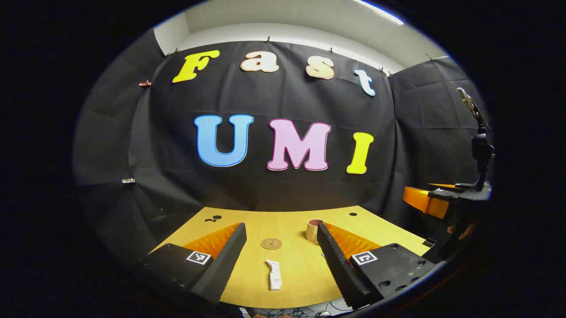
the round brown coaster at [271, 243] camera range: 503 mm
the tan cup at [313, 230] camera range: 518 mm
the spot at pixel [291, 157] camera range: 791 mm
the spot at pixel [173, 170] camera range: 662 mm
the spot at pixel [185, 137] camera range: 666 mm
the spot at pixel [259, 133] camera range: 749 mm
